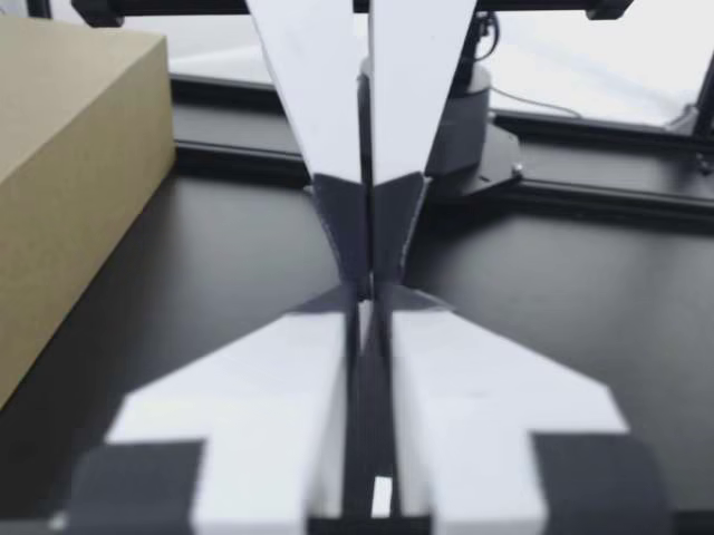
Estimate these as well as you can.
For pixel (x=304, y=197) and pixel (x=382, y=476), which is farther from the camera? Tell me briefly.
I'd go with pixel (x=304, y=197).
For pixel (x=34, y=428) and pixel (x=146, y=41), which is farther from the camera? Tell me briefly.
I'd go with pixel (x=146, y=41).
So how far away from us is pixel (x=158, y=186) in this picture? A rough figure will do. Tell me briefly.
0.63m.
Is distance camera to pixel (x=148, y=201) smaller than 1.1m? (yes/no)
yes
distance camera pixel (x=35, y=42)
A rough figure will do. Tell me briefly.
Roughly 0.55m.
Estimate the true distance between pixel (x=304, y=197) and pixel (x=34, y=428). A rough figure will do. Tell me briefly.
That's roughly 0.31m.
